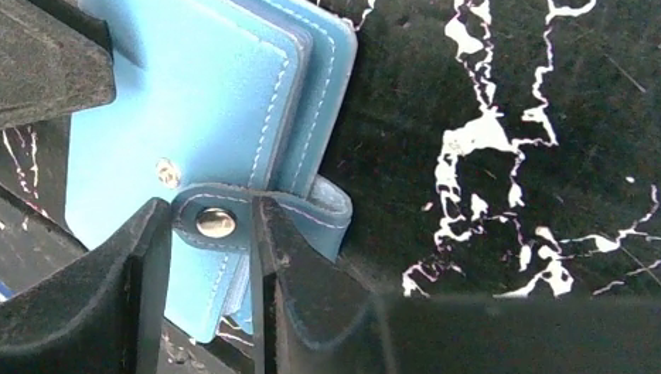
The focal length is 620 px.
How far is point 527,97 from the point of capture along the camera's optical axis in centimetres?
12.2

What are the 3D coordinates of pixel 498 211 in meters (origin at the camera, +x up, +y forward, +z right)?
(-0.005, 0.136, 0.035)

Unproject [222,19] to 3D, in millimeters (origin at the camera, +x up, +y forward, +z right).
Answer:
(36, 128, -23)

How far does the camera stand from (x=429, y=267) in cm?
15.2

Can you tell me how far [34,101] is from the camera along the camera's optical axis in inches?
4.94

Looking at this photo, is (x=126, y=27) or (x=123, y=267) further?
(x=126, y=27)

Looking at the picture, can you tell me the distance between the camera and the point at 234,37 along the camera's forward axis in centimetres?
12.8

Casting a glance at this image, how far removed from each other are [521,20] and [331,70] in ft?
0.129

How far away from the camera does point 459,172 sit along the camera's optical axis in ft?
0.449

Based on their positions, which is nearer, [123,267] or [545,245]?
[123,267]

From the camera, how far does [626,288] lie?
0.130 metres

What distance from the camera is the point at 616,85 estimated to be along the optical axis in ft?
0.373

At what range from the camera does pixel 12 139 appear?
22.9 cm

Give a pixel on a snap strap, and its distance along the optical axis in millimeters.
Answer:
[215,218], 152 millimeters

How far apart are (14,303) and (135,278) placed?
22mm

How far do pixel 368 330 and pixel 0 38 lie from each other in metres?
0.111

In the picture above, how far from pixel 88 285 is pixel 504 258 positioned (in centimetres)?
9.0

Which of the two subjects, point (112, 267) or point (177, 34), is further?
point (177, 34)

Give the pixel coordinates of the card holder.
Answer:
(203, 91)
